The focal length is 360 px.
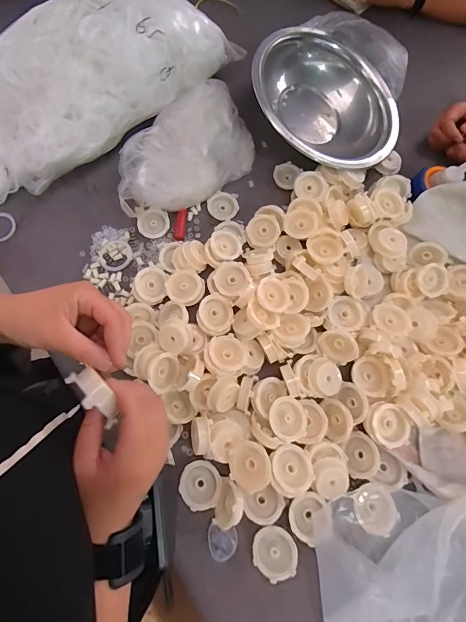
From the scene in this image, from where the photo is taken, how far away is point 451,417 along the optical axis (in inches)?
23.56

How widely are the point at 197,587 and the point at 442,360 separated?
0.456 m

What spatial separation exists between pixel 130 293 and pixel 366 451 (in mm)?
412

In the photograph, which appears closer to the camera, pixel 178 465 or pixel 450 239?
pixel 178 465

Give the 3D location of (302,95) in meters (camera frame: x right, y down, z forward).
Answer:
(0.145, -0.453, 0.692)

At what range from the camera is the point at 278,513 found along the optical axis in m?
0.552

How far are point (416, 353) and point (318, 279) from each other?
175 millimetres

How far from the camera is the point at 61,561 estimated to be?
0.350m

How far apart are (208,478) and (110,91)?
607mm

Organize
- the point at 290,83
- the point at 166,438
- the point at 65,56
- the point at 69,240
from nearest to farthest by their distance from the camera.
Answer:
the point at 166,438
the point at 65,56
the point at 69,240
the point at 290,83

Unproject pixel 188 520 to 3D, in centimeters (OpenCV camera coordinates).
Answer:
(-6.5, 25.9, 55.3)

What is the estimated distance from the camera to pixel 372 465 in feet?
1.884

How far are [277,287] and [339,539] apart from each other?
0.319 m

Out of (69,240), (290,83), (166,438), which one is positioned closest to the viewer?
(166,438)

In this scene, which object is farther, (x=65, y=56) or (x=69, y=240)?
(x=69, y=240)

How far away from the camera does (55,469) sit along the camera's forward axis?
36.4 centimetres

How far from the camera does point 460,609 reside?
55.9cm

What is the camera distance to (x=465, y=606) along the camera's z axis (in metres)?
0.572

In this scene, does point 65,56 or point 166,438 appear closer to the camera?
point 166,438

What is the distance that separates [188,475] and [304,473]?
156 mm

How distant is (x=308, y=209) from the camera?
59.5 cm

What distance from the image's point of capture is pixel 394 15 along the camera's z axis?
786 millimetres

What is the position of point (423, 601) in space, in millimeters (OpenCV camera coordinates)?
(196, 292, 495)
